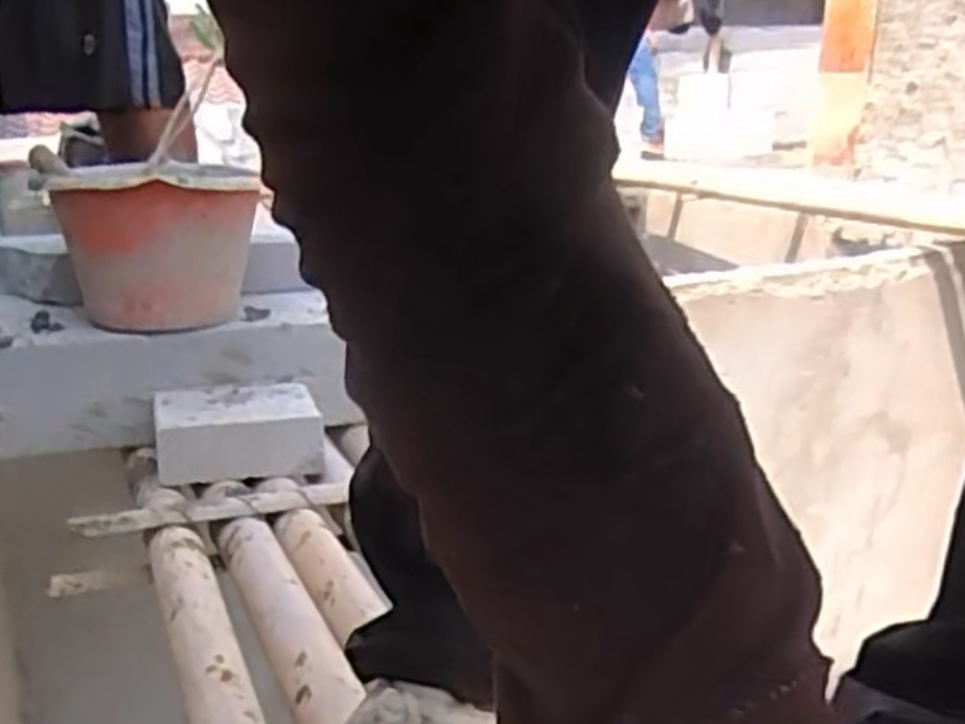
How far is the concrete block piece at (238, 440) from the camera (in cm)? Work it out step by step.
Opposite edges: (155, 438), (324, 424)
Real size ≈ 21.5 cm
Size in pixels = √((324 - 155)² + (438 - 424)²) = 170 px
Focal length ≈ 1010 px
Distance from the camera = focal length · real size / size in pixels = 1010 · 21.5 / 170 = 127.7 cm
